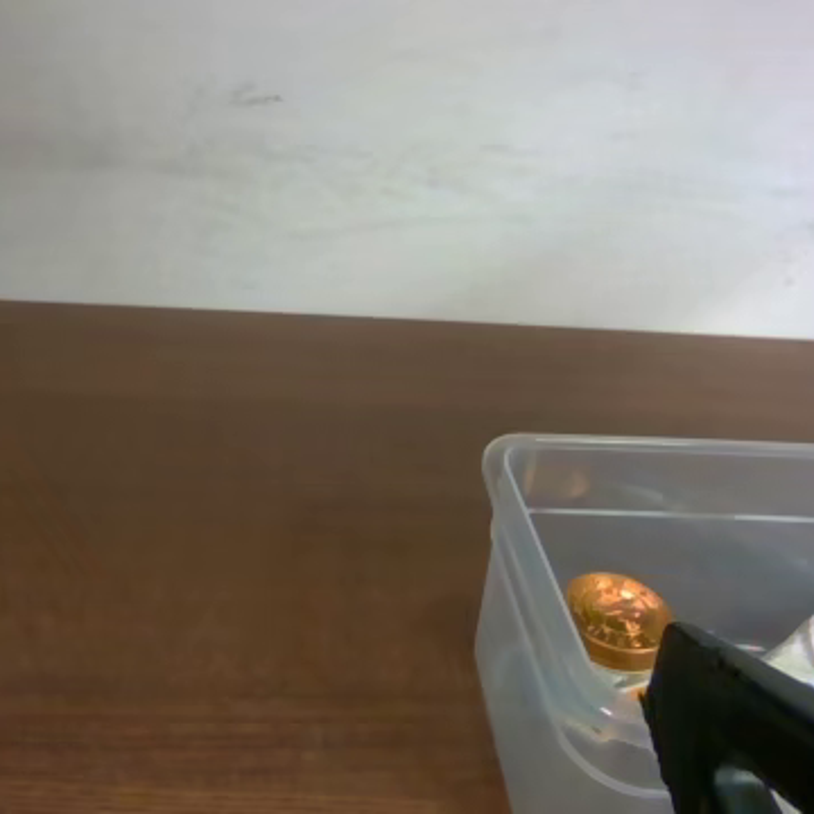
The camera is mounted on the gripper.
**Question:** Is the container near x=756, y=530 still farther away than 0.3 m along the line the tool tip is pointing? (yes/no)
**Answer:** No.

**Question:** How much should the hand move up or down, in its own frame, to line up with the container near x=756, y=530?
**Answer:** Down: 0.098 m.

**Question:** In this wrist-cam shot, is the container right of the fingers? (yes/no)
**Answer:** Yes.

